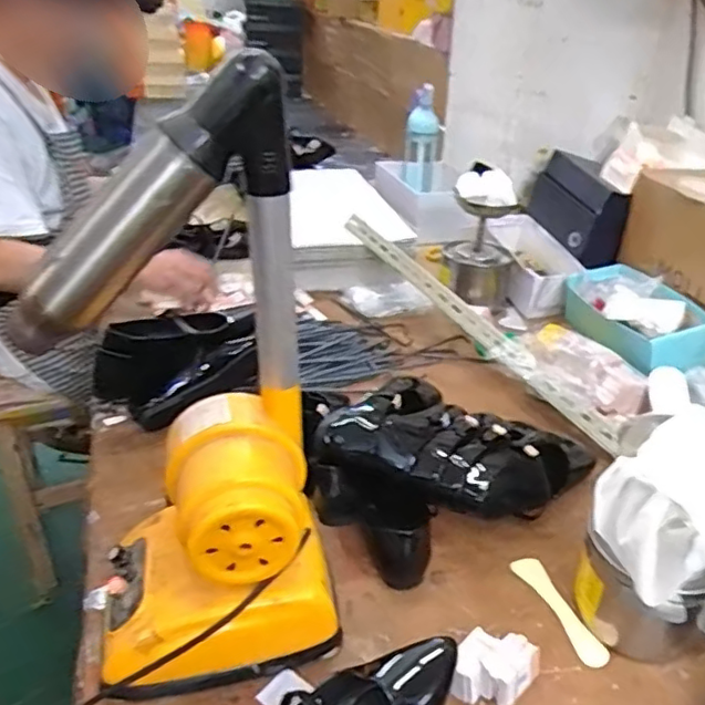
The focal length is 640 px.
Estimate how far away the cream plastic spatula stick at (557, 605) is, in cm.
67.7
